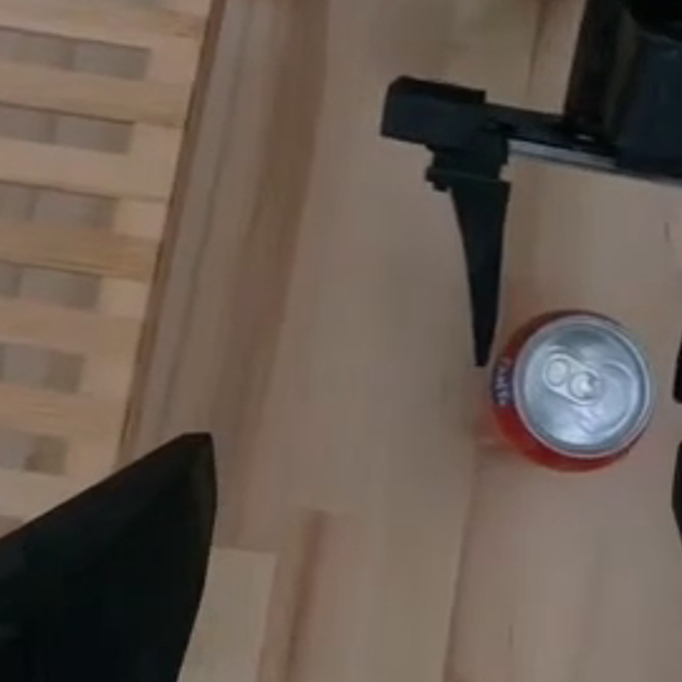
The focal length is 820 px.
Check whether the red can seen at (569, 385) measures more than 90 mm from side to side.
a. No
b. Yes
a

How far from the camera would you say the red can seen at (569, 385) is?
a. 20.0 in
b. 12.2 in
b

